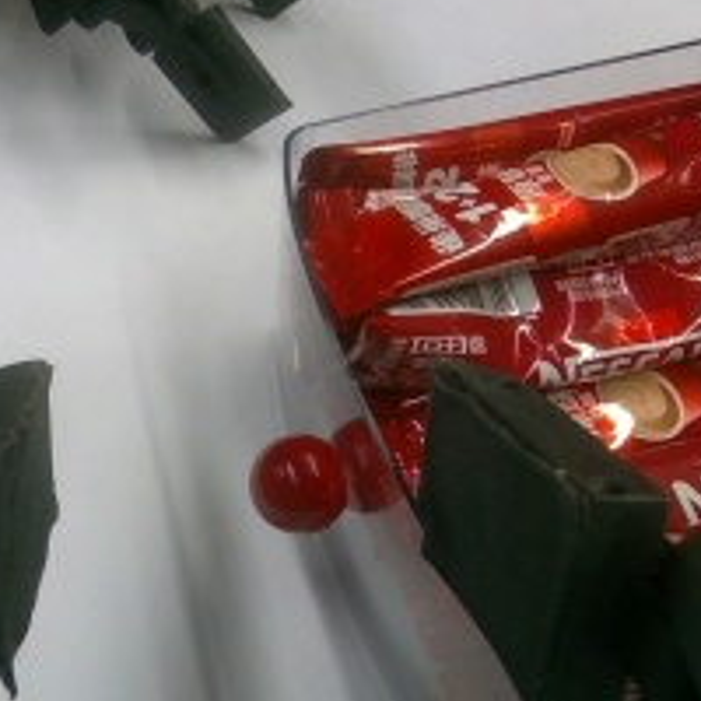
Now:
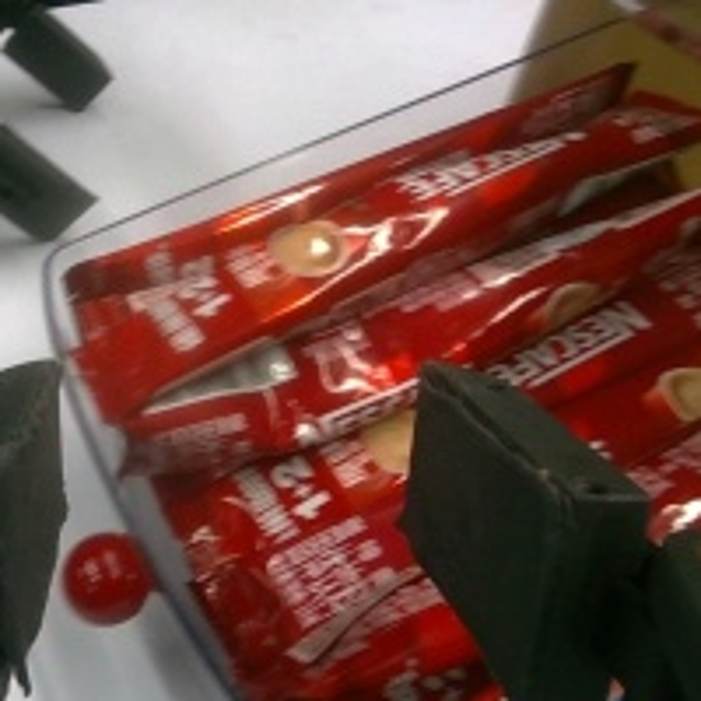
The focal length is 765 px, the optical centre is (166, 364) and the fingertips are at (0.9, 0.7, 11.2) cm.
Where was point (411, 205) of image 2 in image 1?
out of view
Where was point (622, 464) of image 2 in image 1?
out of view
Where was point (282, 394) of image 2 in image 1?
[525, 326]
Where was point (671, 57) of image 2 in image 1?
out of view
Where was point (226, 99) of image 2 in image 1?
[433, 29]
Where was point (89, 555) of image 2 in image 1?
[289, 456]
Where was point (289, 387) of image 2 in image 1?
[533, 320]
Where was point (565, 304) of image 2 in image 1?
out of view
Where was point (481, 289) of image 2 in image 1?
out of view
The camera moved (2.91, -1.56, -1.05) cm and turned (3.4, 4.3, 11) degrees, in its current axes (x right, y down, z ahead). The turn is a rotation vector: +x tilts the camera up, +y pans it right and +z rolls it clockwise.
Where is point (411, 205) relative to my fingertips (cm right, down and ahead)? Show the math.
Match in image 1: out of view, so can't triangulate
Depth by eye ≈ 16.2 cm
Right of the camera = (x - centre x) * depth / focal length = (411 - 166) * 16.2 / 765 = 5.2 cm
Down from the camera = (y - centre y) * depth / focal length = (205 - 364) * 16.2 / 765 = -3.4 cm
Offset = (right, down, depth) - fingertips = (5.2, -3.4, 16.2) - (0.9, 0.7, 11.2) = (4.3, -4.1, 5.0) cm
Between the fingers? no
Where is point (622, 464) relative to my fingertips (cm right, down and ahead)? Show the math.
Match in image 1: out of view, so can't triangulate
Depth by eye ≈ 13.5 cm
Right of the camera = (x - centre x) * depth / focal length = (622 - 166) * 13.5 / 765 = 8.0 cm
Down from the camera = (y - centre y) * depth / focal length = (464 - 364) * 13.5 / 765 = 1.8 cm
Offset = (right, down, depth) - fingertips = (8.0, 1.8, 13.5) - (0.9, 0.7, 11.2) = (7.1, 1.1, 2.3) cm
Between the fingers? no
